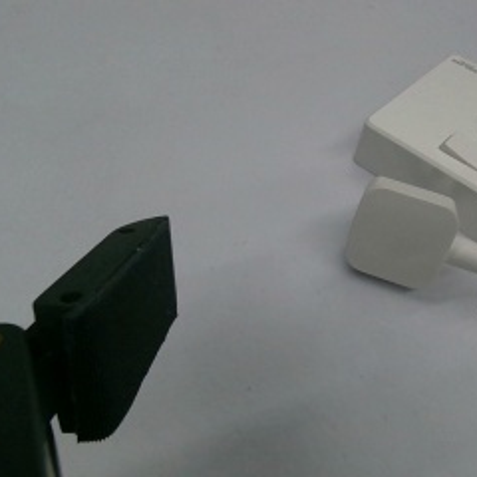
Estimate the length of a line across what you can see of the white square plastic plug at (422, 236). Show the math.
Physical size ≈ 3.7 cm
Endpoints: (407, 287), (437, 192)
Size in the image = sqrt((437 - 407)^2 + (287 - 192)^2) = 100 px
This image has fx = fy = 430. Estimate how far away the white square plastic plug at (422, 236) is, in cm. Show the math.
Distance = focal length * physical size / size in the image = 430 * 3.7 / 100 = 15.9 cm
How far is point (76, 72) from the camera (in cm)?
22.8
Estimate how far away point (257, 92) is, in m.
0.234
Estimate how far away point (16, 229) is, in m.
0.169
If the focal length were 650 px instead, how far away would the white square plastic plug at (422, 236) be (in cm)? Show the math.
Distance = focal length * physical size / size in the image = 650 * 3.7 / 100 = 24.1 cm
